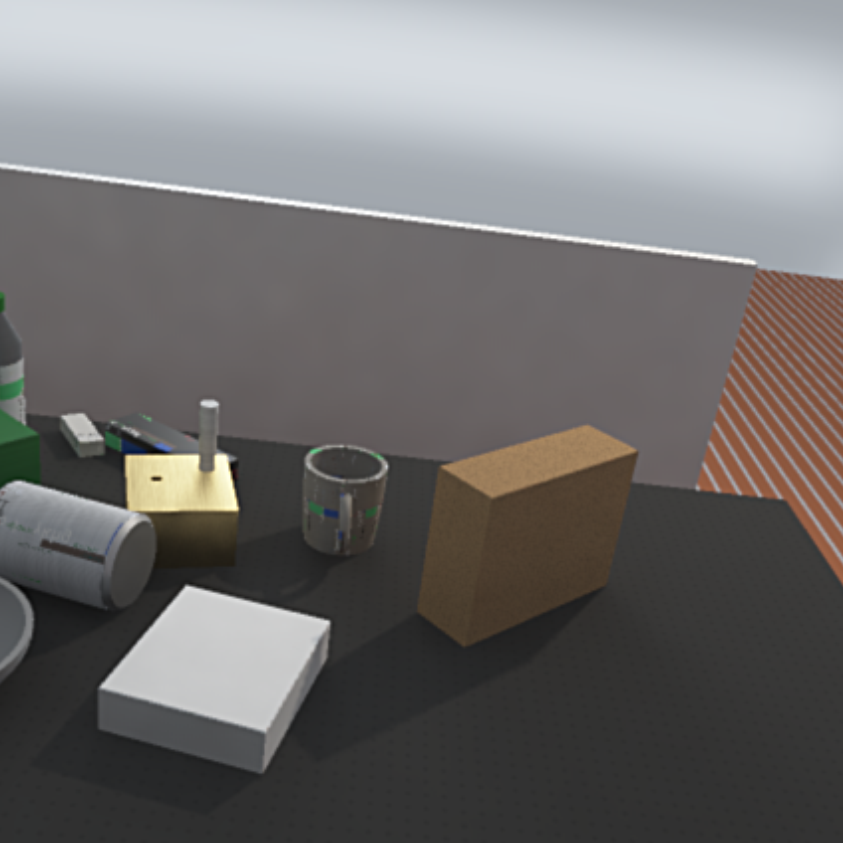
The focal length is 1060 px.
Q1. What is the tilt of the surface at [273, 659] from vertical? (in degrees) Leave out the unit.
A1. 90

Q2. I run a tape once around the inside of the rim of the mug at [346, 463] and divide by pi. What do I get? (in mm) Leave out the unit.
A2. 61

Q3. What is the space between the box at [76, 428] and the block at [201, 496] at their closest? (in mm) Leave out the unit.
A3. 106

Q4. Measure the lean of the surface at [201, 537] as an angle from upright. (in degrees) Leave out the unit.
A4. 0

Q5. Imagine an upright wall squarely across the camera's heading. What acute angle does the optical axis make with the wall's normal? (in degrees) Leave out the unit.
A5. 23

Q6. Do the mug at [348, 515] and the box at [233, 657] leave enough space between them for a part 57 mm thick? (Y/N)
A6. Y

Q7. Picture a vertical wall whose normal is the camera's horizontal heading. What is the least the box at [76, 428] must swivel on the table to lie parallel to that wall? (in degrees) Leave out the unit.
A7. 57

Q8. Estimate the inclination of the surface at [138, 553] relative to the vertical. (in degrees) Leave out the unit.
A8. 0

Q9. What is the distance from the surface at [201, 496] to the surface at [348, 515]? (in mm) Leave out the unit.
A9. 120

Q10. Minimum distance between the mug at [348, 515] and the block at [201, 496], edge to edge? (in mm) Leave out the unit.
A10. 60

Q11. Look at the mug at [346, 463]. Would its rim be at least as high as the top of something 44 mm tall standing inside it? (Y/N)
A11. Y

